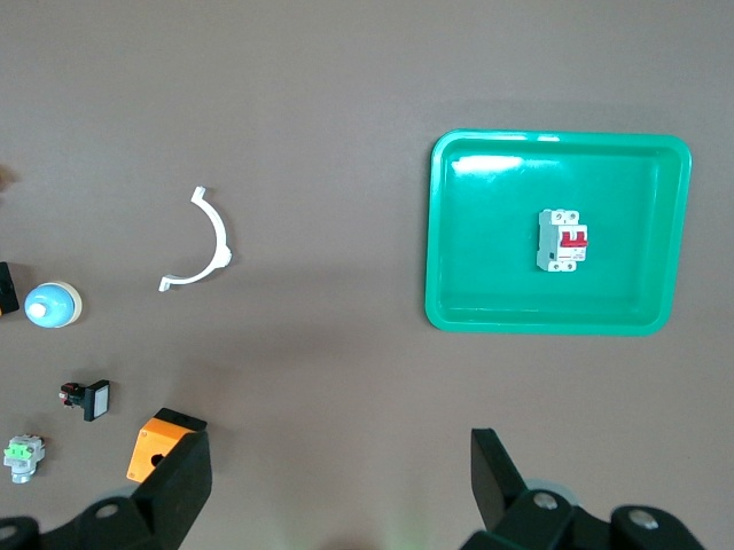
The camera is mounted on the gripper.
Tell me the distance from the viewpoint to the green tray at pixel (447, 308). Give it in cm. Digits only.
61.3
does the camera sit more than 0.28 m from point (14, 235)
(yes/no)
yes
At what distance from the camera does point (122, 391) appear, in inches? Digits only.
25.4
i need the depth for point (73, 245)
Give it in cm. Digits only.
60.6
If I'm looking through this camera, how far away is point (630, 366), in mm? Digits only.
633
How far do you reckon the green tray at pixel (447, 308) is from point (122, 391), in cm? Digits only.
48.7
